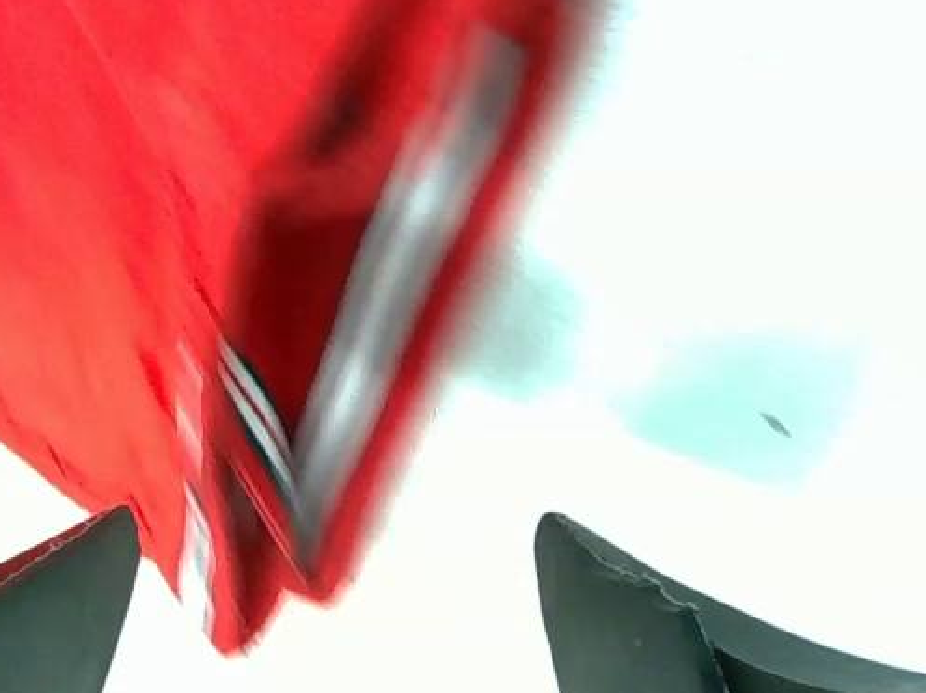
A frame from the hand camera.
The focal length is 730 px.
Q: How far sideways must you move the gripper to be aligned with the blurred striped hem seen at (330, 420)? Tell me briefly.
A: For the blurred striped hem seen at (330, 420): 0.3cm left.
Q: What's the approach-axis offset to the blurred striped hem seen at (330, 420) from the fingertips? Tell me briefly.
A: 4.4cm forward.
